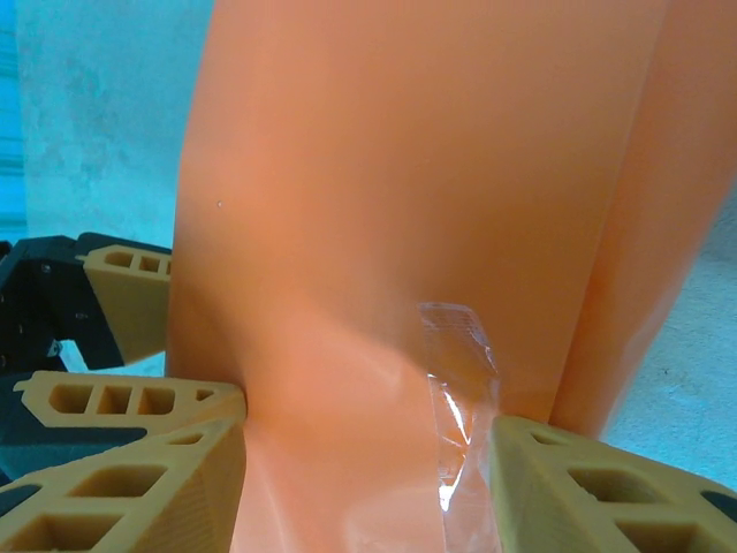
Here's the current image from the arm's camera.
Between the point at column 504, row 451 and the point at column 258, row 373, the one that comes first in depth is the point at column 504, row 451.
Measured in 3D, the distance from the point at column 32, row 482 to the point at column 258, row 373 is 82 mm.
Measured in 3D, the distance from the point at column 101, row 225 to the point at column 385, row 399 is 377 mm.
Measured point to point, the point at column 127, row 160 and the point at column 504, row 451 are 358 mm apart.
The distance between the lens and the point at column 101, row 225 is 397 mm.
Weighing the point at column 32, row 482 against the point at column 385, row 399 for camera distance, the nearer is the point at column 32, row 482.
